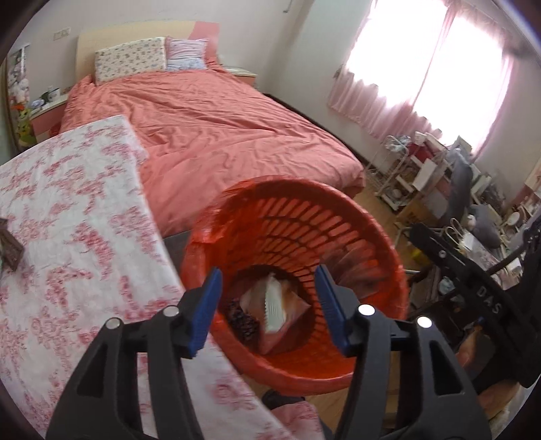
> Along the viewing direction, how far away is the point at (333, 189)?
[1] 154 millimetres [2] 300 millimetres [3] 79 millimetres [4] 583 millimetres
2
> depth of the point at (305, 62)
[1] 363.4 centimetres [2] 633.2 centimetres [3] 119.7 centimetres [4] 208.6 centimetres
4
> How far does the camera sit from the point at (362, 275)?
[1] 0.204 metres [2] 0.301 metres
2
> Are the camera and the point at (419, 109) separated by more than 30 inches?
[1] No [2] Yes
2
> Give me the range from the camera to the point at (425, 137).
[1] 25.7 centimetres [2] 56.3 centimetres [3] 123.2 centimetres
3
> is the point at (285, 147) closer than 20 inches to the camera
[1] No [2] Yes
1
